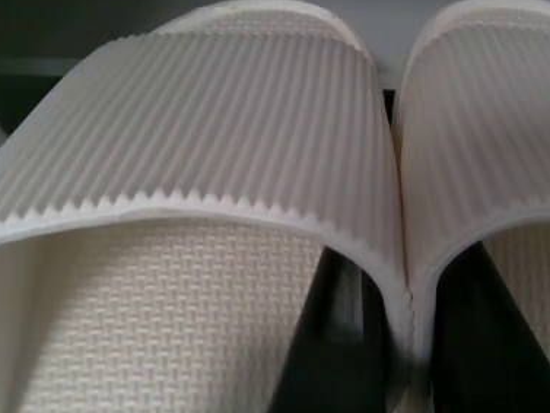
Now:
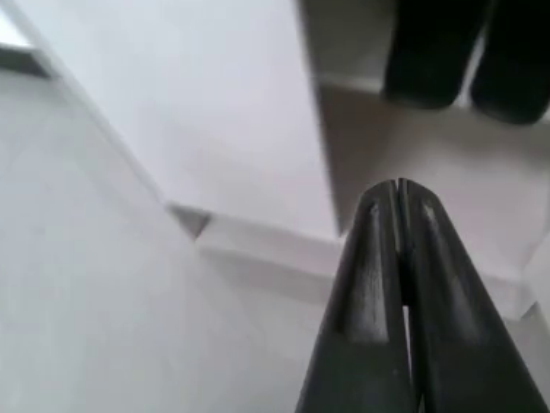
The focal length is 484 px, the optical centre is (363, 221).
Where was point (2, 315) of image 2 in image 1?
out of view
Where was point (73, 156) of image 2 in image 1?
out of view
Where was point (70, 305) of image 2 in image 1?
out of view
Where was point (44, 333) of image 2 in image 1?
out of view
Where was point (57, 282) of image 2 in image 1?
out of view
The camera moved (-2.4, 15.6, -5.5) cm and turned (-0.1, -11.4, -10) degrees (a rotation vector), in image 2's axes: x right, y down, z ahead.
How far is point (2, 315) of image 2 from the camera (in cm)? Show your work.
In image 1: out of view, so can't triangulate
Depth by eye ≈ 79.8 cm
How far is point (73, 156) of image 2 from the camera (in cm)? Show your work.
In image 1: out of view, so can't triangulate
Depth by eye ≈ 93.7 cm
